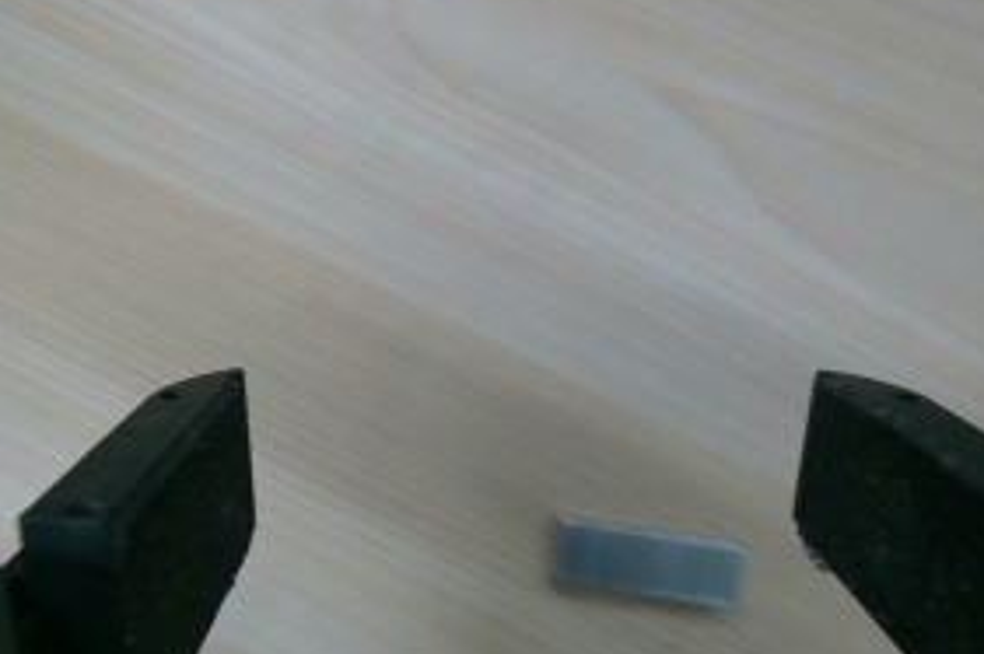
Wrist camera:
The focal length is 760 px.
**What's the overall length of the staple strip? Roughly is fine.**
roughly 4 centimetres

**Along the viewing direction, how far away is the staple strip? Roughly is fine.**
roughly 15 centimetres

